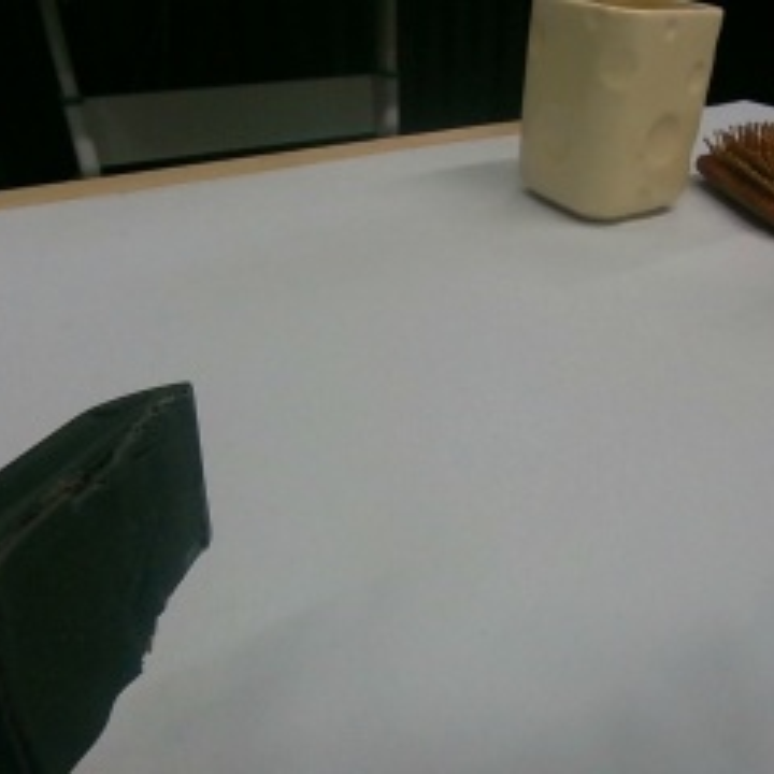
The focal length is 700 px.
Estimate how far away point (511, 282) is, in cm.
33.6
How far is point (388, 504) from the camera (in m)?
0.209
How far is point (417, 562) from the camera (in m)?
0.191
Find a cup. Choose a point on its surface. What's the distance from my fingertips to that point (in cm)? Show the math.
Where the fingertips would meet: at (543, 433), depth ~ 11.4 cm
Cup: at (617, 53), depth ~ 34.8 cm
Ahead = object depth - fingertip depth = 34.8 - 11.4 = 23.4 cm
Right of the fingertips ~ 5.7 cm
Down from the fingertips ~ -17.4 cm
Straight-line distance = sqrt(ahead**2 + right**2 + down**2) = sqrt(23.4**2 + 5.7**2 + (-17.4)**2) = 29.7 cm
